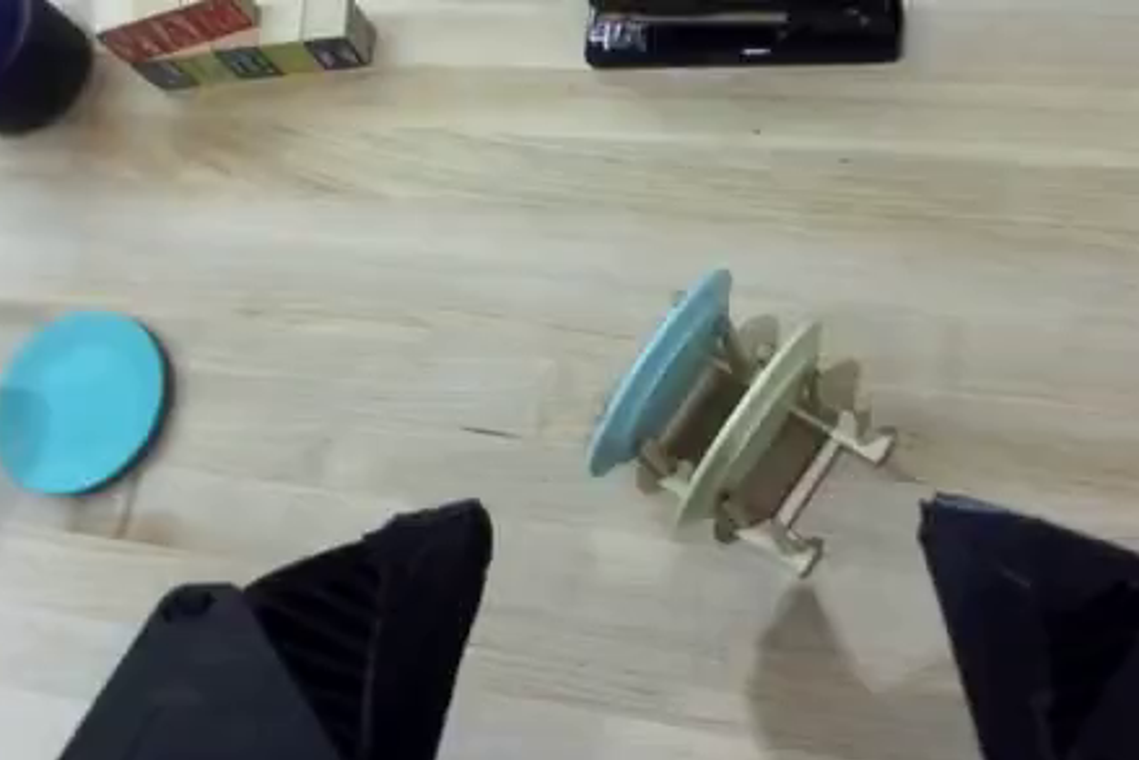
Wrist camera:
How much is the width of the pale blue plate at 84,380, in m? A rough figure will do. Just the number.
0.12
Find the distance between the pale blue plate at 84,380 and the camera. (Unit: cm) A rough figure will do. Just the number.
58
